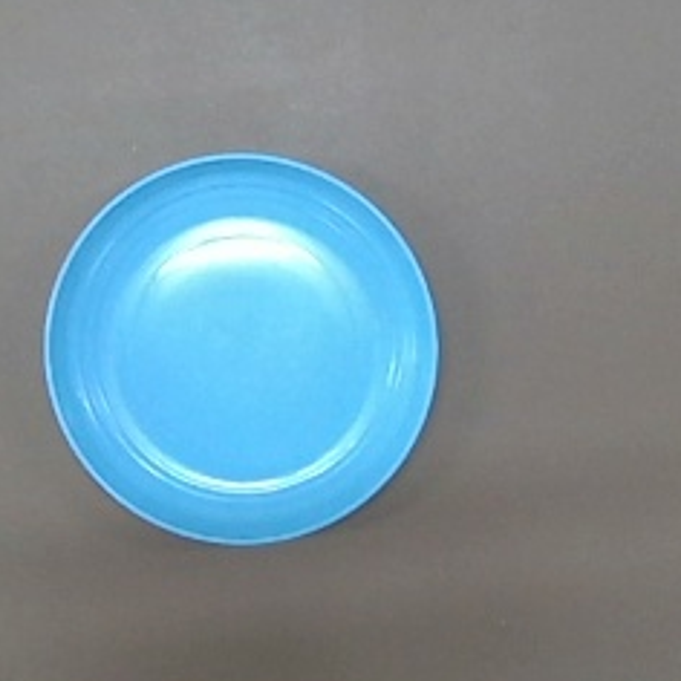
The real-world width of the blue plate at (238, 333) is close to 19.7 centimeters.
